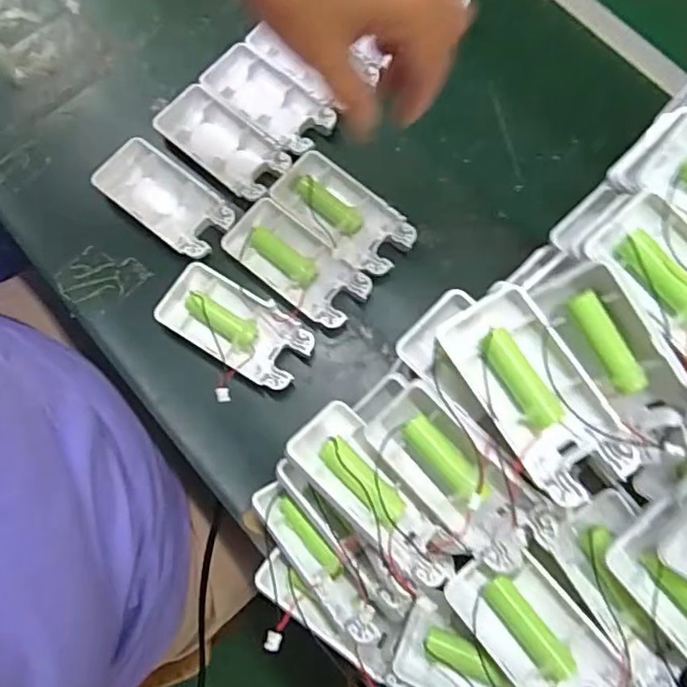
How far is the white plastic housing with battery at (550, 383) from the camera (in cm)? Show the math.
Edge pixels: (462, 311), (587, 497)
True size ~ 9.9 cm
Apparent size = sqrt((587 - 462)**2 + (497 - 311)**2) = 224 px
Focal length ~ 590 px
Distance = focal length * true size / apparent size = 590 * 9.9 / 224 = 26.1 cm
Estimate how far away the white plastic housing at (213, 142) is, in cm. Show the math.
Edge pixels: (168, 103), (270, 185)
True size ~ 8.8 cm
Apparent size = sqrt((270 - 168)**2 + (185 - 103)**2) = 131 px
Distance = focal length * true size / apparent size = 590 * 8.8 / 131 = 39.6 cm
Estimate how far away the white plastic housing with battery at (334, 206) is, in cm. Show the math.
Edge pixels: (282, 175), (390, 269)
True size ~ 9.3 cm
Apparent size = sqrt((390 - 282)**2 + (269 - 175)**2) = 143 px
Distance = focal length * true size / apparent size = 590 * 9.3 / 143 = 38.4 cm
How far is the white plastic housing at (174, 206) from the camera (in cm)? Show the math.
Edge pixels: (102, 164), (211, 250)
True size ~ 9.2 cm
Apparent size = sqrt((211 - 102)**2 + (250 - 164)**2) = 139 px
Distance = focal length * true size / apparent size = 590 * 9.2 / 139 = 39.1 cm
